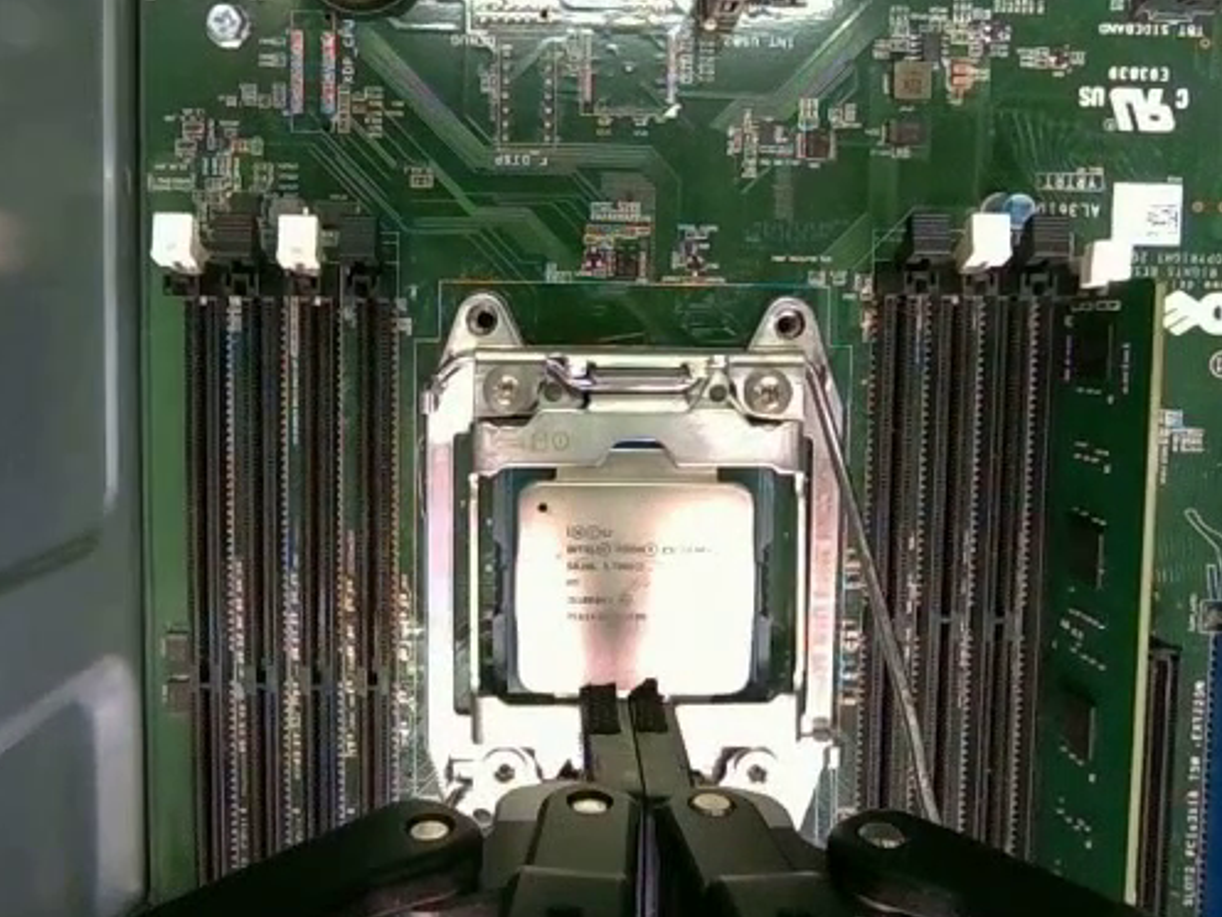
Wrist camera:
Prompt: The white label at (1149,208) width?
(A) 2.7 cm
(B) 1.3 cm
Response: (B)

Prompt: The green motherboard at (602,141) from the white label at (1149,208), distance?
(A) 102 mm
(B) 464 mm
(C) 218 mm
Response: (A)

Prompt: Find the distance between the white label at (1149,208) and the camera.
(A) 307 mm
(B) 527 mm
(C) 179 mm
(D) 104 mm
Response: (C)

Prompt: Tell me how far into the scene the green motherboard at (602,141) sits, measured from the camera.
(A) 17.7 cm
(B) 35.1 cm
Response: (A)

